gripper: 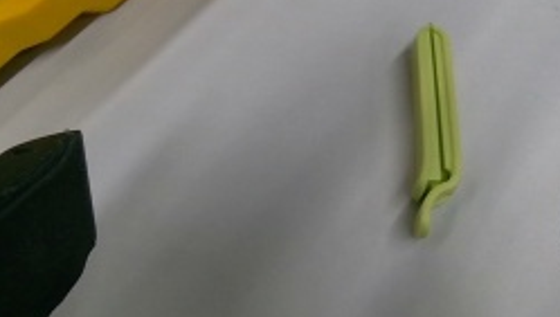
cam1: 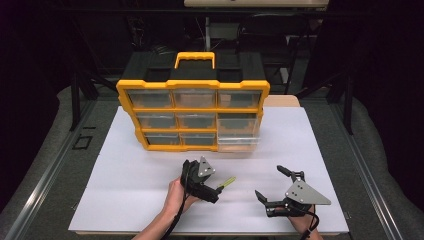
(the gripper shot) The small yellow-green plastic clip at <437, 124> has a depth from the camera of 14 cm.
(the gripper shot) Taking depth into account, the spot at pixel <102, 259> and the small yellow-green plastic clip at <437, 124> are 10 cm apart.
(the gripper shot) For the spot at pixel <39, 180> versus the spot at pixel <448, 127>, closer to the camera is the spot at pixel <39, 180>.
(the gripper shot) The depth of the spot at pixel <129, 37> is 18 cm.
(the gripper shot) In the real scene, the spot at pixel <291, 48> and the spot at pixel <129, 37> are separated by 6 cm, point to point.
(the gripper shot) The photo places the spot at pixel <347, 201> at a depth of 14 cm.
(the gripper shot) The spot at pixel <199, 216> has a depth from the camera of 15 cm.
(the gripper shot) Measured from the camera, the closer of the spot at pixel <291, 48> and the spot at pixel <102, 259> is the spot at pixel <102, 259>.
